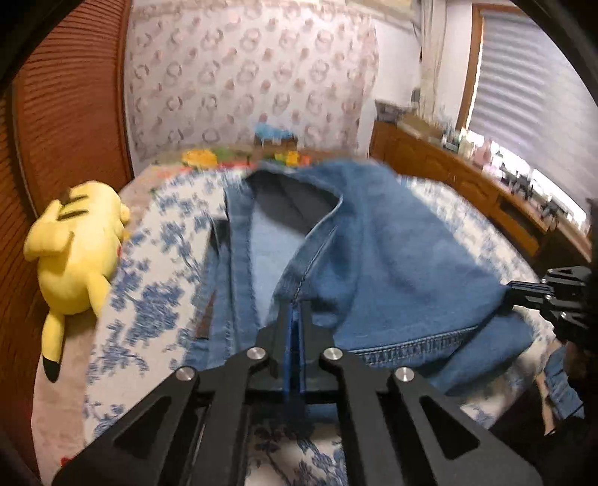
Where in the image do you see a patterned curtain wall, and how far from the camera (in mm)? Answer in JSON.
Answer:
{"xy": [243, 75], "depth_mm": 1510}

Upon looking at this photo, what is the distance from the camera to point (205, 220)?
282mm

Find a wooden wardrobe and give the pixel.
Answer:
(64, 112)

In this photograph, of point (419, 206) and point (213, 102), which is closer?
point (419, 206)

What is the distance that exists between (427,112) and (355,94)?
717 mm

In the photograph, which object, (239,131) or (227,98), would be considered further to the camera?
(239,131)

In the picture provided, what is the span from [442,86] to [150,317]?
2579mm

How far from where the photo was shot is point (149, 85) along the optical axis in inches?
50.56

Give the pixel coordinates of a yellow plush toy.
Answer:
(75, 254)

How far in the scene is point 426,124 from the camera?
4.826 ft

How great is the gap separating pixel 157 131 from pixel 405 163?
2232 millimetres

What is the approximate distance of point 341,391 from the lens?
2.42 inches

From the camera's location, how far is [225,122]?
175.0 centimetres

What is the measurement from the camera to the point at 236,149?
1313 mm

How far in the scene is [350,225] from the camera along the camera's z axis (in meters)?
0.200

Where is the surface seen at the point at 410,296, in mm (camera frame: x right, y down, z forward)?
(91, 39, 166)

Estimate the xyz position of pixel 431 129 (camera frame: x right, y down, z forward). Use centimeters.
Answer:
(110.9, -97.7, 146.6)

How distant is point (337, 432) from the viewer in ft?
0.388

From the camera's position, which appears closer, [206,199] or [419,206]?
[419,206]

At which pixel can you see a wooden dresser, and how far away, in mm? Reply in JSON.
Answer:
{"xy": [467, 187], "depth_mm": 1171}

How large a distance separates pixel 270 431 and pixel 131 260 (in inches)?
8.72
